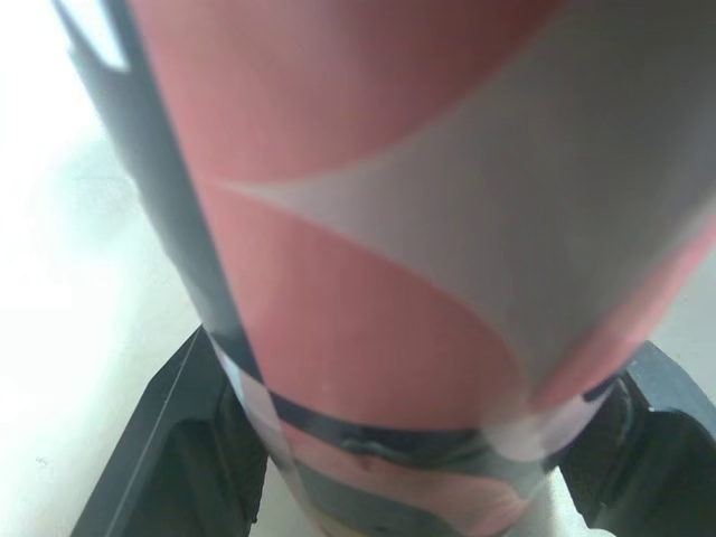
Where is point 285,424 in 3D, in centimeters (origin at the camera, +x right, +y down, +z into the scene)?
(-1.0, 2.0, 5.7)

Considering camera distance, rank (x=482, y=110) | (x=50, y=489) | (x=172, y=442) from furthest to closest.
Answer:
(x=50, y=489) > (x=172, y=442) > (x=482, y=110)

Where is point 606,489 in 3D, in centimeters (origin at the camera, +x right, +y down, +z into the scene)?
(3.7, 3.3, 6.5)

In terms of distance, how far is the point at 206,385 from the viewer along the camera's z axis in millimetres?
63

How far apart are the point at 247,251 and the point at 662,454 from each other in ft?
0.20

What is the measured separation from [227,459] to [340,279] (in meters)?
0.04

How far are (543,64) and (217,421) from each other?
57mm

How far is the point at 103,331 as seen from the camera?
119 millimetres

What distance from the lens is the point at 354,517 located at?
0.210ft

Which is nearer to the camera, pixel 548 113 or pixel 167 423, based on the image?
pixel 548 113

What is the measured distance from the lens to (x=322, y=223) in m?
0.04

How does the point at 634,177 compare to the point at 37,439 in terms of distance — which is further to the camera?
the point at 37,439

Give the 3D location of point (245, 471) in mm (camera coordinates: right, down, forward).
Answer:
(-18, 31, 67)

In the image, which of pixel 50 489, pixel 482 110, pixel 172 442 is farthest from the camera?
pixel 50 489

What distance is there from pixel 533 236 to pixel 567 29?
0.057 feet

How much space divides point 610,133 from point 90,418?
116 millimetres

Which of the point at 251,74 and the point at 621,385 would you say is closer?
the point at 251,74

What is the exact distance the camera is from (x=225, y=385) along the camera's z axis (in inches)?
2.50

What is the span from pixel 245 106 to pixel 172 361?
46 mm

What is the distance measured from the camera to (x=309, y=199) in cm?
4.1

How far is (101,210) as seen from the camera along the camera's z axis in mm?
158

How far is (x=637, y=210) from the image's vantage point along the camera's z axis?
1.66 inches

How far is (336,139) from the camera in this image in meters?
0.04
